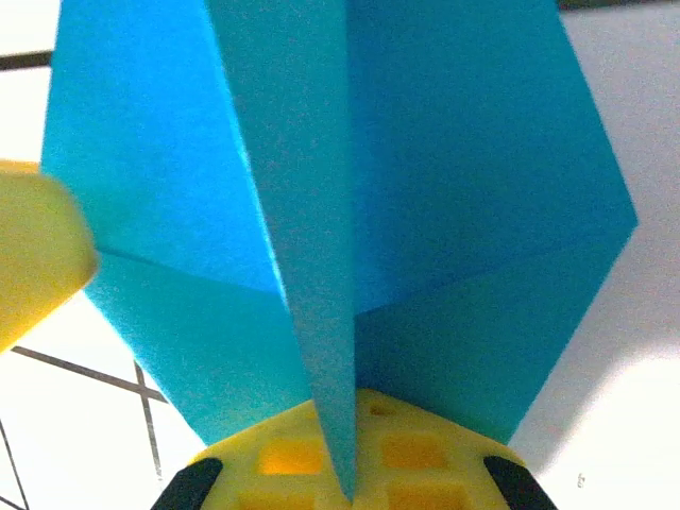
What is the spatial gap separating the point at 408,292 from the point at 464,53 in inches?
1.70

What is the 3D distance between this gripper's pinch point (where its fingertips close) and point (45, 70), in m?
0.119

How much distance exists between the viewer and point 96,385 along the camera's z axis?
0.149 meters

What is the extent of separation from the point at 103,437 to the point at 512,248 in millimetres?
161

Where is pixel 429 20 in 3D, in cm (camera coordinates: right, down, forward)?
(1.5, -4.0, 7.0)

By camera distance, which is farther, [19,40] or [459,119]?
[19,40]

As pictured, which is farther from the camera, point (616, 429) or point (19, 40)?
point (19, 40)

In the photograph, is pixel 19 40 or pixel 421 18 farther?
pixel 19 40

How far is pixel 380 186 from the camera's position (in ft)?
0.250

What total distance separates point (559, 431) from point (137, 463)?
0.143 meters

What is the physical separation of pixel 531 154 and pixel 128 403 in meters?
0.145

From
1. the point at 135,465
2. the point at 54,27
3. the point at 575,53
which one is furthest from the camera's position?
the point at 135,465

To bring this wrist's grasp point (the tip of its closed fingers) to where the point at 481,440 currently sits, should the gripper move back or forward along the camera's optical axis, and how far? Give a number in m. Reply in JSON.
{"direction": "back", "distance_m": 0.026}

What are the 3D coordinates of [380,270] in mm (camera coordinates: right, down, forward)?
(8, 2, 80)

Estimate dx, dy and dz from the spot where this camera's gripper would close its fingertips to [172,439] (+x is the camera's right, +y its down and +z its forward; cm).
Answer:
(-5.8, 2.6, 4.6)

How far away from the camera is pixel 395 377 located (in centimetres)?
8.7

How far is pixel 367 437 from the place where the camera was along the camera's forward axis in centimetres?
6.9

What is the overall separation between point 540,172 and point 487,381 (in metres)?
0.042

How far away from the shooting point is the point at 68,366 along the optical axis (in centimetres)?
15.3

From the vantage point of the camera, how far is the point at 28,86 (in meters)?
0.117

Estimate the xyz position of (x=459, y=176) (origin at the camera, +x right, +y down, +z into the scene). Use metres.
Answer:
(0.021, -0.015, 0.074)

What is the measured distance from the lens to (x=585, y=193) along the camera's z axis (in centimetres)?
7.1

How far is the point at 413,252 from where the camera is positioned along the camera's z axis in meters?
0.079

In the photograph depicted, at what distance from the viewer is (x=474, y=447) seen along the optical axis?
2.57 inches

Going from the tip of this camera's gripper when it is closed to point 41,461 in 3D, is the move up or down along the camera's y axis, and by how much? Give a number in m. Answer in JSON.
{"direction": "down", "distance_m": 0.056}

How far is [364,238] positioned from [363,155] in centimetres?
1.5

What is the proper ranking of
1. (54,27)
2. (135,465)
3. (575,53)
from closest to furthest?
(575,53), (54,27), (135,465)
